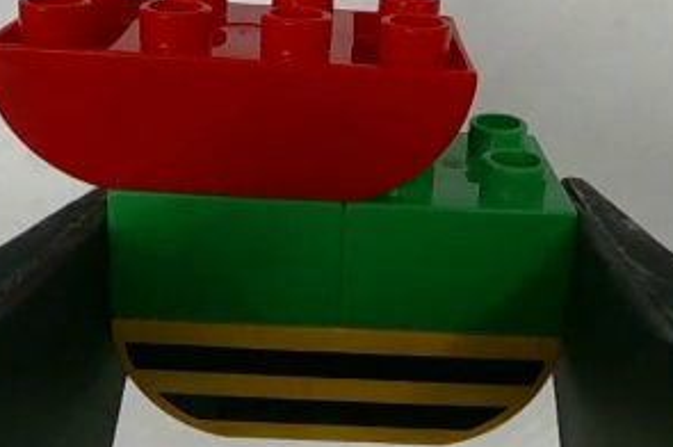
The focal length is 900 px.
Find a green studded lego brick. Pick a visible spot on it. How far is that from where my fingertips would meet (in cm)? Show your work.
Where the fingertips would meet: at (333, 202), depth ≈ 14.9 cm
Green studded lego brick: at (464, 252), depth ≈ 11.7 cm
Forward = object depth - fingertip depth = 11.7 - 14.9 = -3.2 cm
Right of the fingertips ≈ 1.8 cm
Down from the fingertips ≈ 0.3 cm
Total distance = √(forward² + right² + down²) = √((-3.2)² + 1.8² + 0.3²) = 3.7 cm
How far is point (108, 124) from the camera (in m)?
0.11
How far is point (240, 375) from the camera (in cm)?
12.3
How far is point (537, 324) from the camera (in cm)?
12.0
